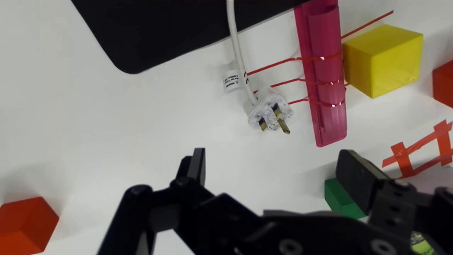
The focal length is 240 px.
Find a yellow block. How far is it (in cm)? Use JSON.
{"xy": [384, 60], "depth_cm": 22.6}
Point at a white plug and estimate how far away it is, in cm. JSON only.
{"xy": [269, 111], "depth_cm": 26.9}
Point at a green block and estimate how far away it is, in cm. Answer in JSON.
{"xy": [341, 199], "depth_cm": 36.2}
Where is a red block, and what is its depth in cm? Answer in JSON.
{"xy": [26, 227], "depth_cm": 28.5}
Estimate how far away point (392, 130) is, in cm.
35.1
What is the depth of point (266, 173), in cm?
35.7
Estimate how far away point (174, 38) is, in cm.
23.3
